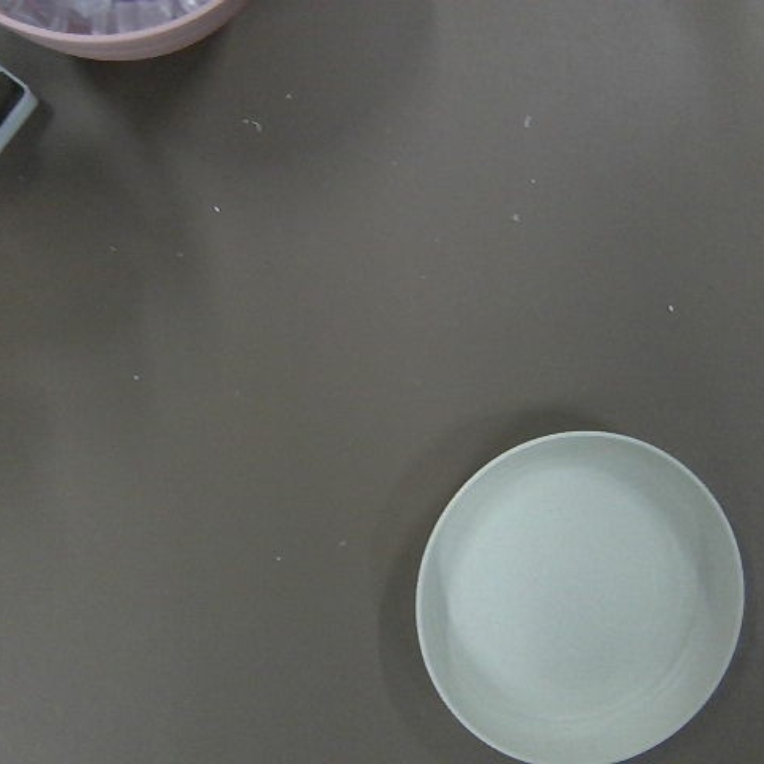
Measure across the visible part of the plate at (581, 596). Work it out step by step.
Physical span ≈ 18.8 cm
Edges: (416, 597), (744, 597)
Span in pixels = 744 − 416 = 328 px
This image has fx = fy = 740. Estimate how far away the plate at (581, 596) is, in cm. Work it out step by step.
Depth = focal length × physical span ÷ span in pixels = 740 × 18.8 ÷ 328 = 42.4 cm
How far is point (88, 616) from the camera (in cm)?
42.7
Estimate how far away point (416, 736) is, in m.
0.43
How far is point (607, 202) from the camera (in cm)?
44.2
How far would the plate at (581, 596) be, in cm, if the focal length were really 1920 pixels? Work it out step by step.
Depth = focal length × physical span ÷ span in pixels = 1920 × 18.8 ÷ 328 = 110.0 cm
